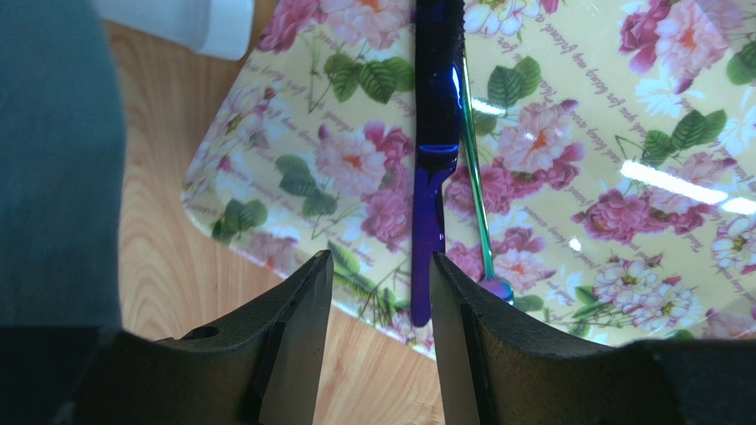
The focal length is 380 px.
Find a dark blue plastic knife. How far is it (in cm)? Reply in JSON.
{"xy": [439, 75], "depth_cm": 15.4}
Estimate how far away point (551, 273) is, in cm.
21.1
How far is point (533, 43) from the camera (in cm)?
15.0
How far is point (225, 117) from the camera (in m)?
0.155
